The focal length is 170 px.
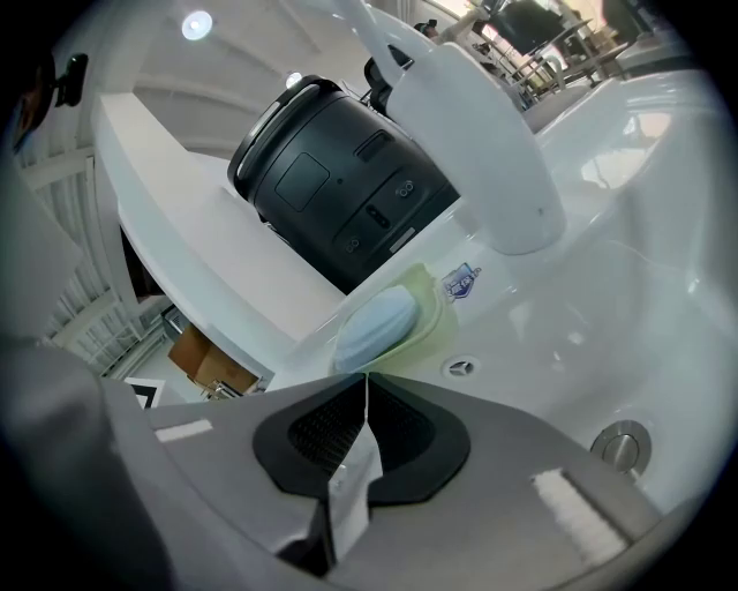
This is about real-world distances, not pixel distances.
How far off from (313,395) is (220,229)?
0.48 meters

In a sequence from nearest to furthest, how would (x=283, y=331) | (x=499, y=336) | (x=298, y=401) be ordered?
(x=298, y=401) < (x=499, y=336) < (x=283, y=331)

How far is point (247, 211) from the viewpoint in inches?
17.49

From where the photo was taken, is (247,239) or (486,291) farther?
(247,239)

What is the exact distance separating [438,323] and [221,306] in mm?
433

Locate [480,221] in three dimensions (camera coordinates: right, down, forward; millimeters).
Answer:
(69, -43, 94)

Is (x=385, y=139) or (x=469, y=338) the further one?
(x=385, y=139)

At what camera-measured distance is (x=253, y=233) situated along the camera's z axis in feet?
1.36

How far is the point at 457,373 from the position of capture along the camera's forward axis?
0.11 meters

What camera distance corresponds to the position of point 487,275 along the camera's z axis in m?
0.10

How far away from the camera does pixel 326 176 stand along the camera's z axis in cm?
45.0

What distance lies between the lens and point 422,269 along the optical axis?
0.510 ft

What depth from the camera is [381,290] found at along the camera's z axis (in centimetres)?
19.1

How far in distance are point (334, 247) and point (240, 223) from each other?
0.29 meters

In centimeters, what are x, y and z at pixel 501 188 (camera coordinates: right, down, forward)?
(6.7, -5.2, 6.9)

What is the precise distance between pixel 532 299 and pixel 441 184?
52.1cm

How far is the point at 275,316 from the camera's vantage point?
33.4cm

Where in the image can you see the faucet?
(473, 128)
